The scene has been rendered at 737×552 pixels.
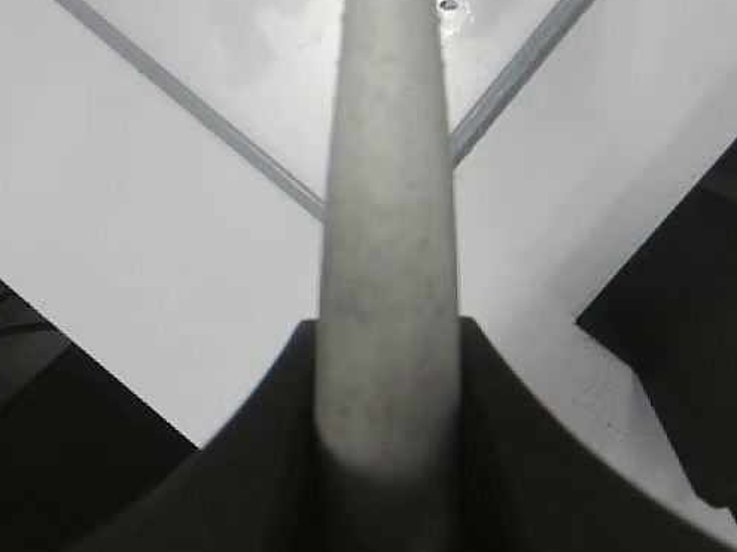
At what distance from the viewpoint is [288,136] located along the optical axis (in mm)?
318

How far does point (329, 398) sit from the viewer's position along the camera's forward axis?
0.292 ft

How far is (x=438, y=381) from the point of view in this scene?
0.291ft

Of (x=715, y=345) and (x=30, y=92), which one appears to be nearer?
(x=715, y=345)

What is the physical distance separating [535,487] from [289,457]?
0.026 m

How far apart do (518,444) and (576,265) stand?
0.239 m

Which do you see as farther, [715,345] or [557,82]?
[557,82]

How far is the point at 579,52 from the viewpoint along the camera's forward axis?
11.47 inches

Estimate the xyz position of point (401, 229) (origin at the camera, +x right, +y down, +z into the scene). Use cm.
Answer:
(0.4, -0.5, 8.6)

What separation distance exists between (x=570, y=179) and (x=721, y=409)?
11.8 cm

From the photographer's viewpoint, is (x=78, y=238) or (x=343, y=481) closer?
(x=343, y=481)

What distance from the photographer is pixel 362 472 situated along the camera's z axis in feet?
0.284

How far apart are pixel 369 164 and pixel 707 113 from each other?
0.808ft

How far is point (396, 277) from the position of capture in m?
0.086

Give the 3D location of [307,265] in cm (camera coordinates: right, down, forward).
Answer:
(-2.8, -0.5, 33.2)

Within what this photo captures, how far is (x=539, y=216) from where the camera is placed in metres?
0.307

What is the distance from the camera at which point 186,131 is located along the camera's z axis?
33.0cm

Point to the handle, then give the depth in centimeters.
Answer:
(390, 191), 8.6 centimeters
